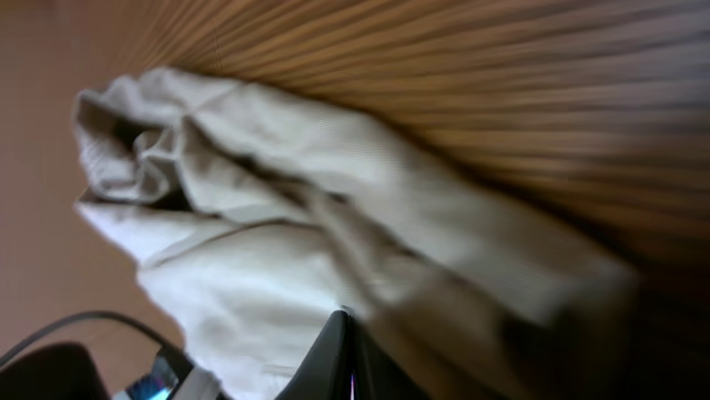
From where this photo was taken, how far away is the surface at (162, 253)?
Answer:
16.0 cm
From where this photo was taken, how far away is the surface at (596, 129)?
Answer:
5.0 cm
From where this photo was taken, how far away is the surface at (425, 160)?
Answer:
7.9 cm
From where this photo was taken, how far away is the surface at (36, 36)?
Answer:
66.0 cm
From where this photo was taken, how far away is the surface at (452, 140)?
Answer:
7.2 cm
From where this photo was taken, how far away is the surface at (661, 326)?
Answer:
5.7 cm
